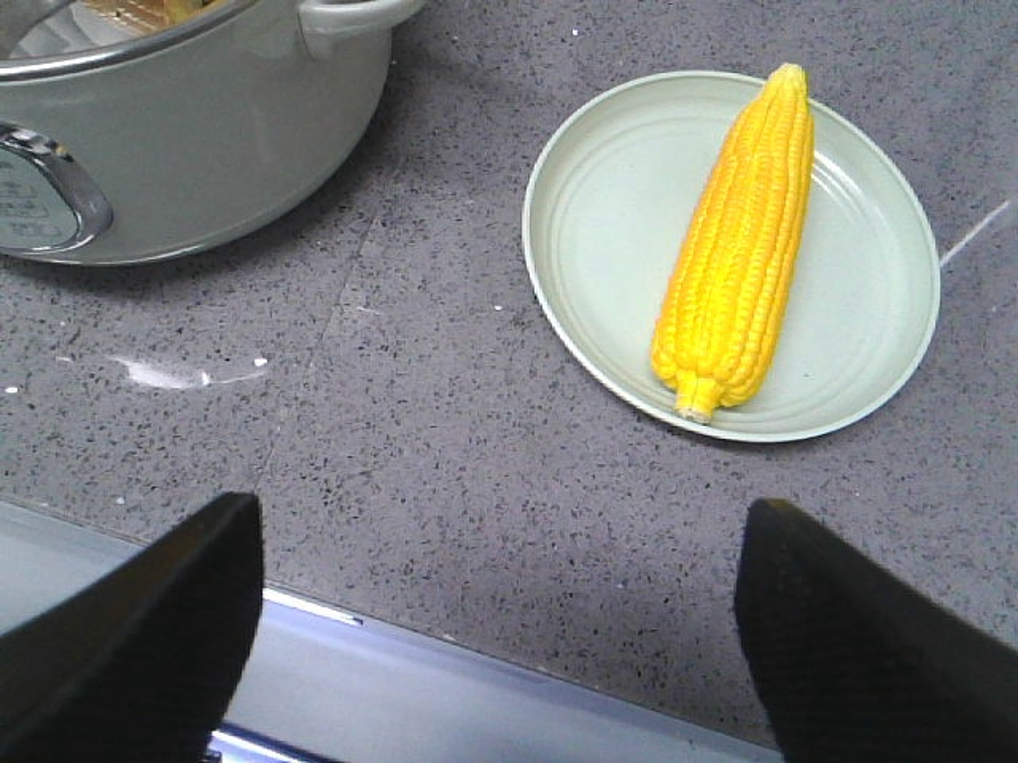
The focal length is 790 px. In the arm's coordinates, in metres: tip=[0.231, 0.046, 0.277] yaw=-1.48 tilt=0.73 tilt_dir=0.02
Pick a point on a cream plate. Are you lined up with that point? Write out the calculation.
Cream plate: pixel (621, 175)
Going straight down, the gripper lands at: (461, 616)
Error right in the picture ≈ 0.073 m
Error up in the picture ≈ 0.212 m
Picture right, in the arm's axes = (cos(yaw), sin(yaw)) = (cos(-1.48), sin(-1.48)) = (0.091, -0.996)
Picture up, in the arm's axes = (-sin(yaw), cos(yaw)) = (0.996, 0.091)
Move = error right · picture right + error up · picture up = 0.073 · (0.091, -0.996) + 0.212 · (0.996, 0.091) = (0.218, -0.053) m
Goal = tip + move = (0.231, 0.046) + (0.218, -0.053) = (0.449, -0.007) m
Distance to move = √(0.218² + (-0.053)²) = 0.224 m
Lined up (within 0.02 m)? 0.224 ≥ 0.02, so no
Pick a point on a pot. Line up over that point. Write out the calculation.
Pot: pixel (167, 142)
Going straight down, the gripper lands at: (461, 616)
Error right in the picture ≈ -0.112 m
Error up in the picture ≈ 0.153 m
Picture right, in the arm's axes = (cos(yaw), sin(yaw)) = (cos(-1.48), sin(-1.48)) = (0.091, -0.996)
Picture up, in the arm's axes = (-sin(yaw), cos(yaw)) = (0.996, 0.091)
Move = error right · picture right + error up · picture up = -0.112 · (0.091, -0.996) + 0.153 · (0.996, 0.091) = (0.142, 0.125) m
Goal = tip + move = (0.231, 0.046) + (0.142, 0.125) = (0.373, 0.171) m
Distance to move = √(0.142² + 0.125²) = 0.189 m
Already lined up (within 0.02 m)? 0.189 ≥ 0.02, so no
